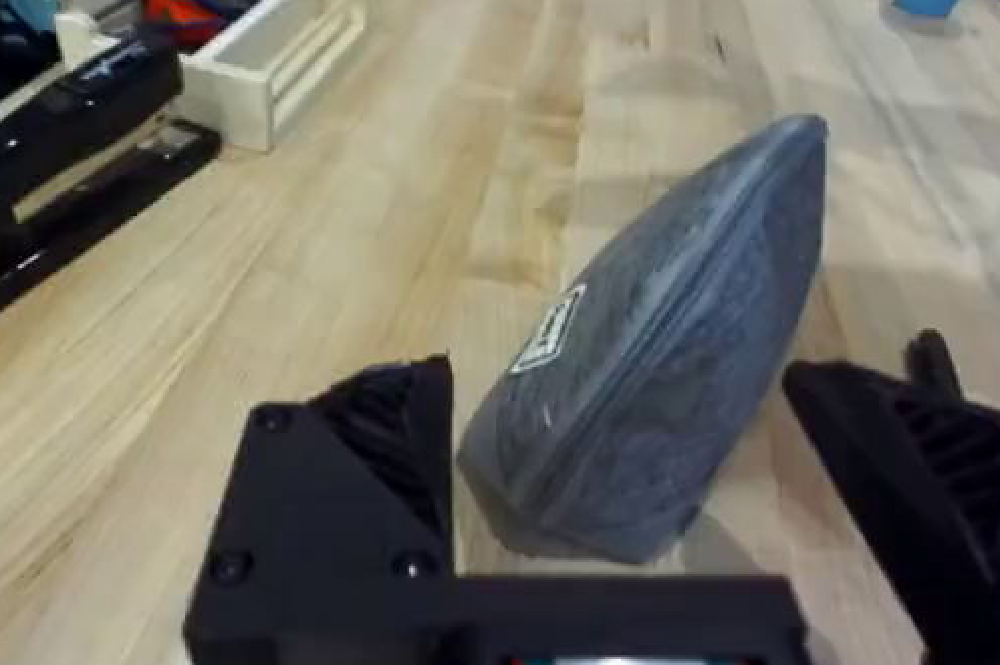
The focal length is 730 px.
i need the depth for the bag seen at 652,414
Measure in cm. 20.5 cm
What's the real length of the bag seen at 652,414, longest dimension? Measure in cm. 19.1 cm
